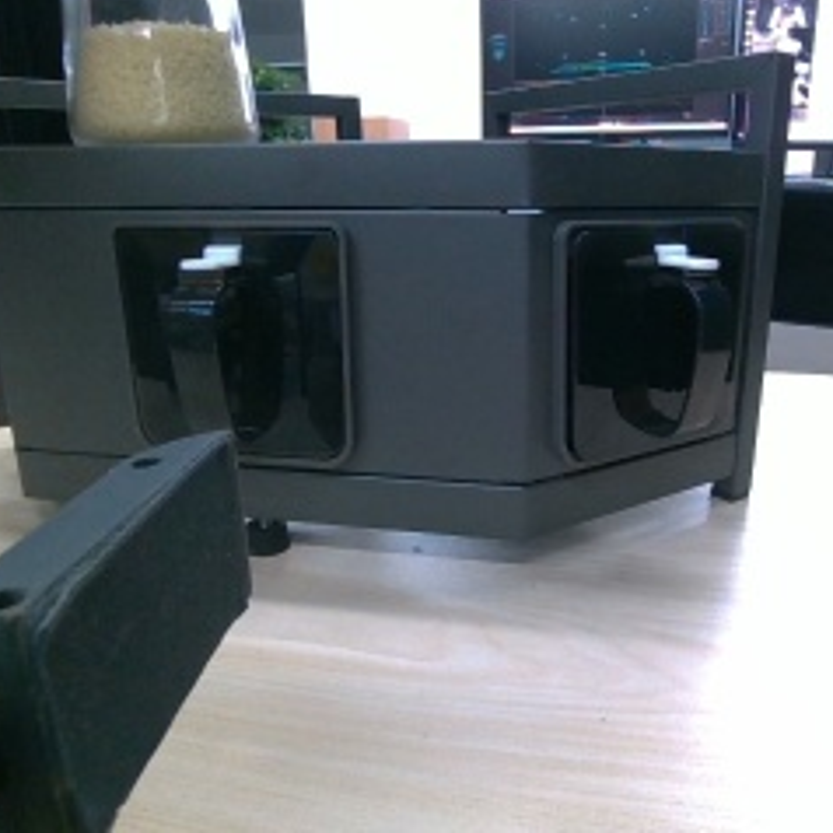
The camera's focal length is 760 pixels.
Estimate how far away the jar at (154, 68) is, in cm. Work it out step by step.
Physical size ~ 6.3 cm
Edges: (64, 68), (246, 68)
Size in the image = 246 - 64 = 182 px
Distance from the camera = focal length * physical size / size in the image = 760 * 6.3 / 182 = 26.3 cm
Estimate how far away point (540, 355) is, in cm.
23.7
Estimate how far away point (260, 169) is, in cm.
23.7
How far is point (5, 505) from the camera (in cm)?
31.9
